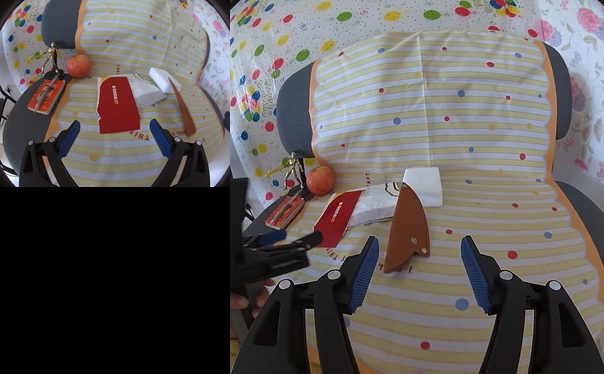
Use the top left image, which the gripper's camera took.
Now find how far the apple at (x=78, y=66) is from the surface at (x=102, y=142). [cm]
Answer:
18.6
Which is farther out, the apple at (x=78, y=66) or the orange booklet at (x=47, y=97)?
Answer:
apple
Camera distance of the wooden spatula at (x=182, y=107) (cm)?
Answer:
14.2
Tell me which of the crumpled white wrapper at (x=148, y=92) and the torn red wrapper at (x=117, y=105) is more distant from the lens.
Answer:
crumpled white wrapper
Distance from camera to the white block at (x=163, y=80): does it exceed 30 cm? Reply YES or NO.
Answer:
NO
